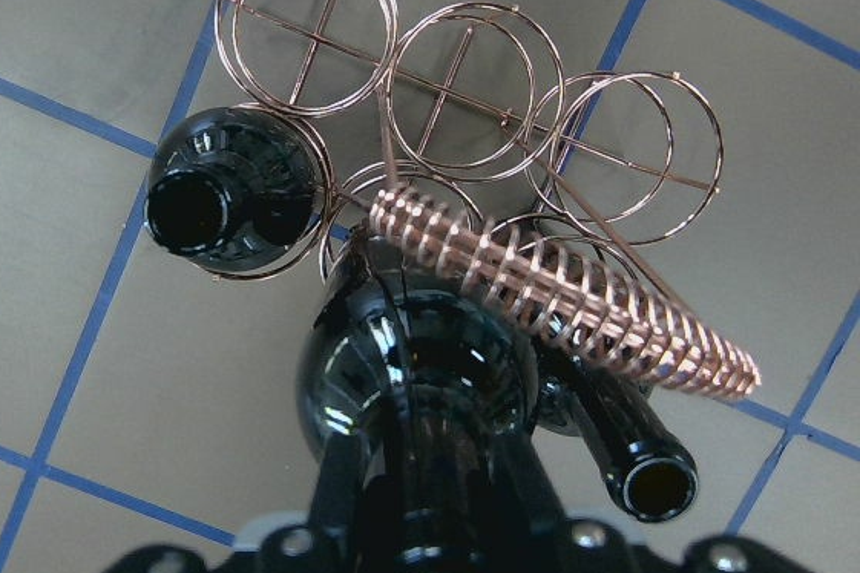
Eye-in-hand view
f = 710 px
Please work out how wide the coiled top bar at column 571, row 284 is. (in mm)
21 millimetres, roughly.
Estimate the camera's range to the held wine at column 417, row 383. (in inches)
Roughly 6.7 inches from the viewpoint.
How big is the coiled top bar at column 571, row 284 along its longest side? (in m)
About 0.097 metres.
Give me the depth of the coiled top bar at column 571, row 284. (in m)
It's roughly 0.157 metres from the lens.
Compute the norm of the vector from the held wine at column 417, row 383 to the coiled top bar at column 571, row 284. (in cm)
4.4 centimetres
